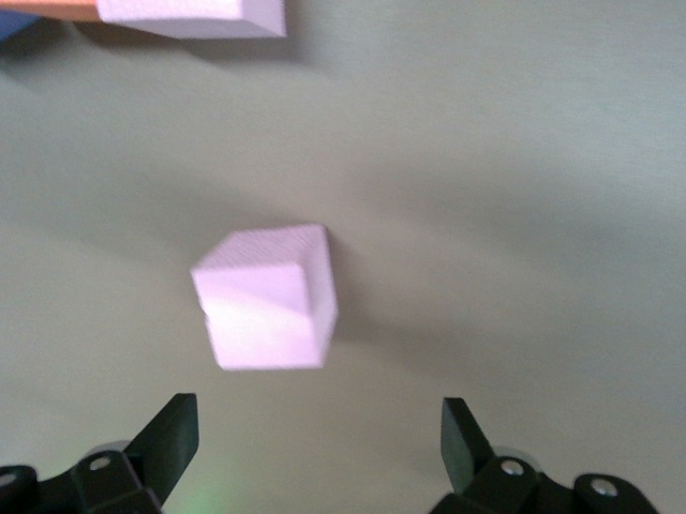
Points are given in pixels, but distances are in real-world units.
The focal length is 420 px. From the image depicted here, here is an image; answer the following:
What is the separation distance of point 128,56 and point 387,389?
0.268 meters

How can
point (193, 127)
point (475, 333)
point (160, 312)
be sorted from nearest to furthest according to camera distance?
1. point (193, 127)
2. point (475, 333)
3. point (160, 312)

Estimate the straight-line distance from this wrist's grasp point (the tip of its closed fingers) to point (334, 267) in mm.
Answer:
120

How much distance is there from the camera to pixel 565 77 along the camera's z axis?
21.2cm

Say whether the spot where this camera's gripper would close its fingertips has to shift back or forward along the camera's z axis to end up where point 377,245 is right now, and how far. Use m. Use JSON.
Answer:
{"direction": "forward", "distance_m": 0.095}

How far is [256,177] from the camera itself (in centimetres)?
25.1

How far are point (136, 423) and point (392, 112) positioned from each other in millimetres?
320

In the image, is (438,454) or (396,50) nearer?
(396,50)

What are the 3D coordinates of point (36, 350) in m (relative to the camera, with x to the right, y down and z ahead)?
(-0.246, 0.071, 0.327)

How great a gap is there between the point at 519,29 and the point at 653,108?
8.2cm

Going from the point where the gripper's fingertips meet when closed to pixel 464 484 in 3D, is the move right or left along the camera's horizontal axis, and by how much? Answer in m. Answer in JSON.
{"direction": "right", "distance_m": 0.045}

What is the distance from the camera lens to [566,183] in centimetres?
23.2

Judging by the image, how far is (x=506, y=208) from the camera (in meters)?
0.241

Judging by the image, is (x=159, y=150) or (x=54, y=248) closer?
(x=159, y=150)

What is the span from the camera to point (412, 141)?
9.16 inches

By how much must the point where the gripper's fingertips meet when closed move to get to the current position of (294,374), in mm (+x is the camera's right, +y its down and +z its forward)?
(-28, 21, 143)

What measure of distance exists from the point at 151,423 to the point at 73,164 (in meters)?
0.208

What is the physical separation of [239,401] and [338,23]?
0.884 ft

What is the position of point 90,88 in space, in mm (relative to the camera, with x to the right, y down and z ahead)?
(-149, -101, 240)

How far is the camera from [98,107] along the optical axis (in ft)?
0.802

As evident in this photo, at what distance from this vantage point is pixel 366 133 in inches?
9.19

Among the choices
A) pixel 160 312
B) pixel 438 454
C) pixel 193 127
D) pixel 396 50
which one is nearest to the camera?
pixel 396 50

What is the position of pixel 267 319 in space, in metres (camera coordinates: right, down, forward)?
(-0.042, 0.031, 0.219)

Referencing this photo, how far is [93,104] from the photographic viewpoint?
0.800ft

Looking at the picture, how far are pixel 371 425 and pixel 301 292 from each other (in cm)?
16.1

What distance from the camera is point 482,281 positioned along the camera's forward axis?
261 mm
